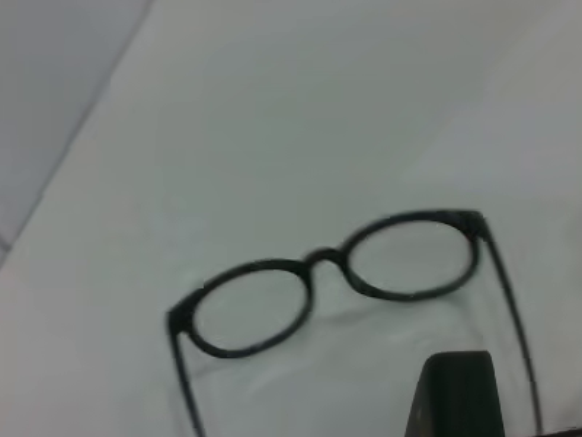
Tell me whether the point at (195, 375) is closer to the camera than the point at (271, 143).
yes

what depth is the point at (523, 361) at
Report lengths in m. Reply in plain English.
Its depth is about 0.365 m.

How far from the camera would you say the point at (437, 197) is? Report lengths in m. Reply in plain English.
0.441 m.

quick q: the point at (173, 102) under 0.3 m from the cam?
no

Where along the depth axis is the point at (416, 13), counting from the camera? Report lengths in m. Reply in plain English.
0.549 m, roughly.

